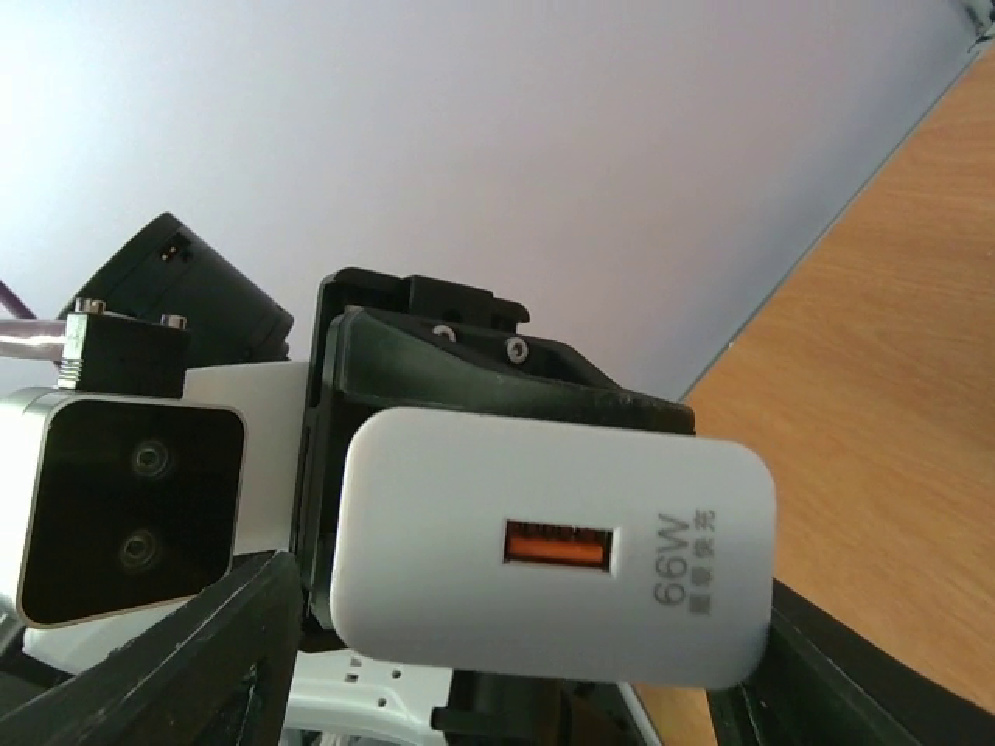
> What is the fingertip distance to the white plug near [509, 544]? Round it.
Looks like 3 centimetres.
